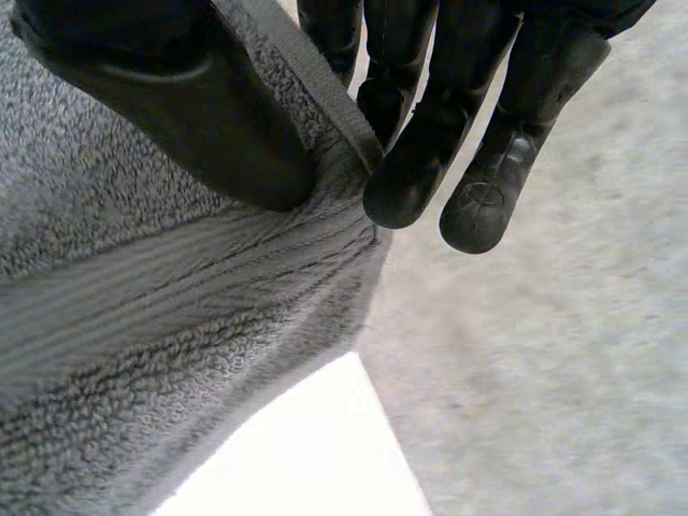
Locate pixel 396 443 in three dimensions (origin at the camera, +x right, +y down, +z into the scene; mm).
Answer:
(82, 276, 616)

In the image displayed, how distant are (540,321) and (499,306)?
52mm

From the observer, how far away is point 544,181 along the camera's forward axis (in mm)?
528

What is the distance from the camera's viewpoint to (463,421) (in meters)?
0.578

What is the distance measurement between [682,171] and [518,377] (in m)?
0.303

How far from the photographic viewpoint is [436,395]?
1.952 ft

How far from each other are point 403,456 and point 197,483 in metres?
0.323

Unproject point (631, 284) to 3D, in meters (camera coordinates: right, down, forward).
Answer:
(0.339, 0.035, 0.489)

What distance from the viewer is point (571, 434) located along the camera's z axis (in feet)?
1.703

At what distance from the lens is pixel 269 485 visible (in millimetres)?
444

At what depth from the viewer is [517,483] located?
21.60 inches

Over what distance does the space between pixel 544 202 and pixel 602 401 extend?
9.84 inches

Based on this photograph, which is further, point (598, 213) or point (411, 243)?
point (411, 243)

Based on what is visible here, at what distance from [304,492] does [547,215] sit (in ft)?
1.435

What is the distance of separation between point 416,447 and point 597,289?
0.326 meters

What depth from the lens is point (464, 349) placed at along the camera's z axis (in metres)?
0.577

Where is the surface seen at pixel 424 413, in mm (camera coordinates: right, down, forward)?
(120, 227, 603)

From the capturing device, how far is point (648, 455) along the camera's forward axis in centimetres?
48.4

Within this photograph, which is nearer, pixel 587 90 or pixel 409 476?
pixel 587 90

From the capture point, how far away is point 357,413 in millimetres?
581
